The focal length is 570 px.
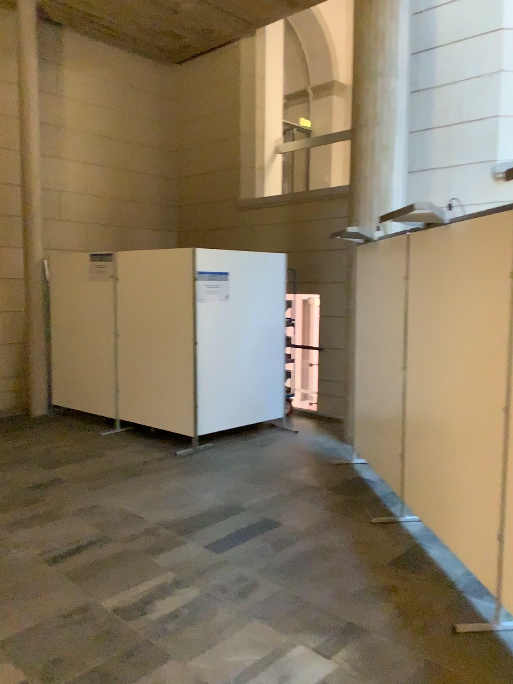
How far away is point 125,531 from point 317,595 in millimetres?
1352

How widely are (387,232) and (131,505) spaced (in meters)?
2.65

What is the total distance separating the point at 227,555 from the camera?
10.8 feet

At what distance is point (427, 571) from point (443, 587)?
0.55 ft

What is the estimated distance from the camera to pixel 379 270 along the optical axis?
4.27m

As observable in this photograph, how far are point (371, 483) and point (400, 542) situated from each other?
37.9 inches

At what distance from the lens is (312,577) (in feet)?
10.0

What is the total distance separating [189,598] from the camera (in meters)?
2.86

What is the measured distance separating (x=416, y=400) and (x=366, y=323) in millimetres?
1062

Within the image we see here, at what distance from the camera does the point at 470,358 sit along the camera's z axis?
291 centimetres

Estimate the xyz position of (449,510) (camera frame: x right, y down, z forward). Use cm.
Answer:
(108, 99, 317)

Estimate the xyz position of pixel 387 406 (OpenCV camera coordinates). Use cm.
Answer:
(98, 53, 420)

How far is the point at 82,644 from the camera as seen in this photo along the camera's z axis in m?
2.50

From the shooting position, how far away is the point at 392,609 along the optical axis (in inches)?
109

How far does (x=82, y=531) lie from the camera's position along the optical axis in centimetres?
359

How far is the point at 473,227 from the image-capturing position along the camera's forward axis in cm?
288

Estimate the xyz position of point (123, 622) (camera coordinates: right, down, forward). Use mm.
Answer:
(-622, 1352, 2656)

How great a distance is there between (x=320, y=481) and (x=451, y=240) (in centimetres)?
228
